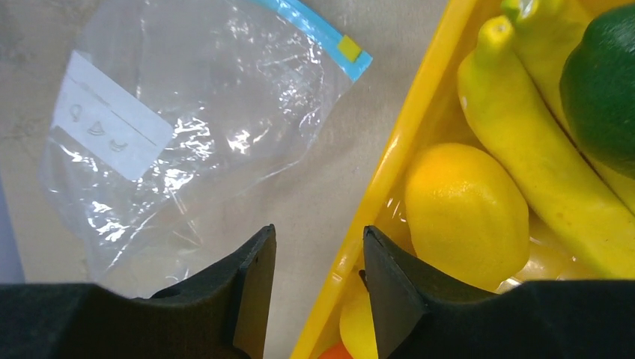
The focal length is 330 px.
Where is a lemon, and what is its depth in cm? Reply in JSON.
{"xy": [464, 217], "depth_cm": 16.2}
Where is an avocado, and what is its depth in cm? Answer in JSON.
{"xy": [603, 83], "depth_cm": 11.5}
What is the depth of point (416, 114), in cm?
16.0
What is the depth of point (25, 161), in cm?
41.4
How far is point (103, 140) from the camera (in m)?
0.18
